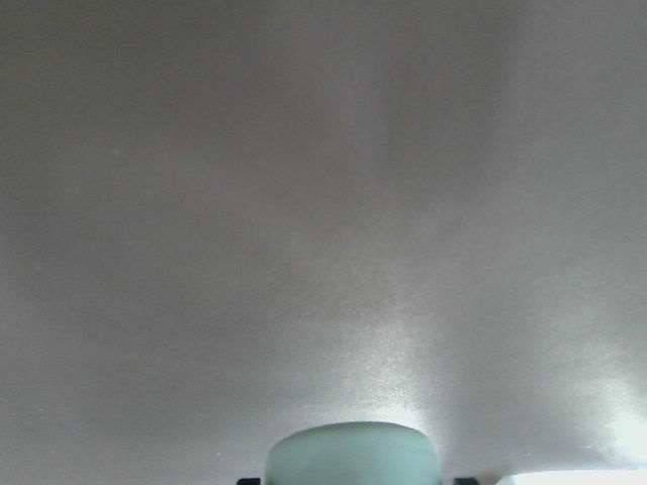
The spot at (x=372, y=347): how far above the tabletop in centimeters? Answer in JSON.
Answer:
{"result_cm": 0.0}
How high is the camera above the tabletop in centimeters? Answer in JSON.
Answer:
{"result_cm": 6.1}
